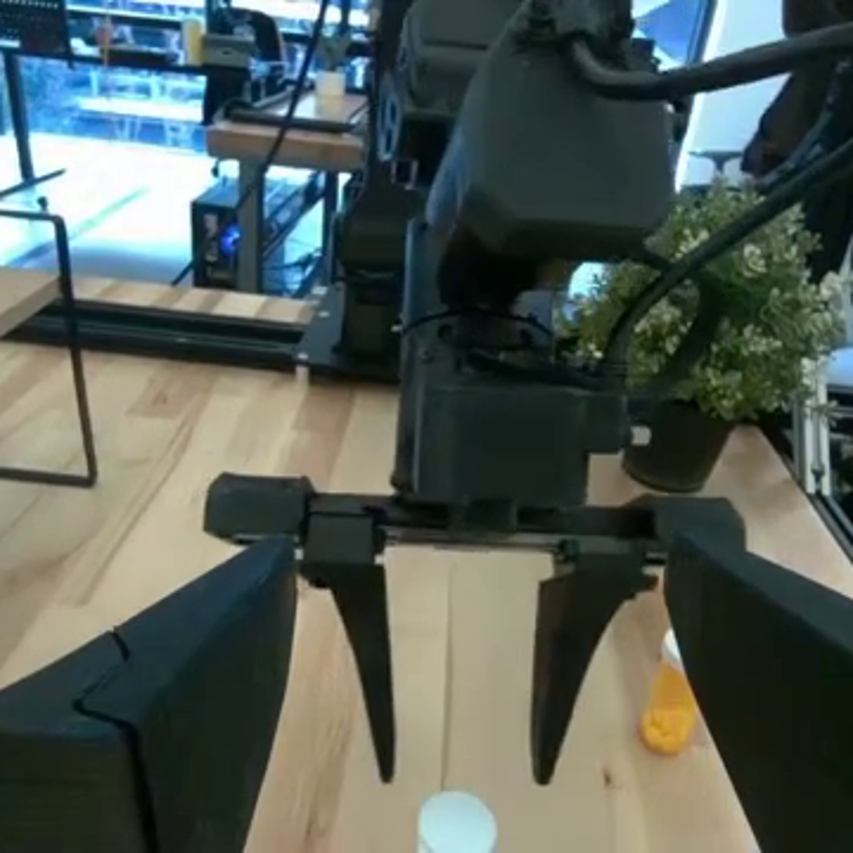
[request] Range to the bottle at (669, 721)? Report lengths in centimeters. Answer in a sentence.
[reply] Seen from the camera, the bottle at (669, 721) lies at a depth of 36.6 centimetres.
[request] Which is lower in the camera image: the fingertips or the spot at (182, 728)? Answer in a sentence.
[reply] In the camera image, the spot at (182, 728) appears lower than the fingertips.
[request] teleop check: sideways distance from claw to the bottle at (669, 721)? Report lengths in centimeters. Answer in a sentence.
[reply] The TCP must translate sideways to align with the bottle at (669, 721), by 11.3 centimetres to the right.
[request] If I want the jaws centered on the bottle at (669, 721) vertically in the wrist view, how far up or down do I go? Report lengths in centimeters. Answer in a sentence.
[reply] The gripper-frame vertical offset from the gripper line to the bottle at (669, 721) comes out to 19.9 centimetres down.
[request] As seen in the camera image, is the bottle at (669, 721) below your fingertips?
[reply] Yes.
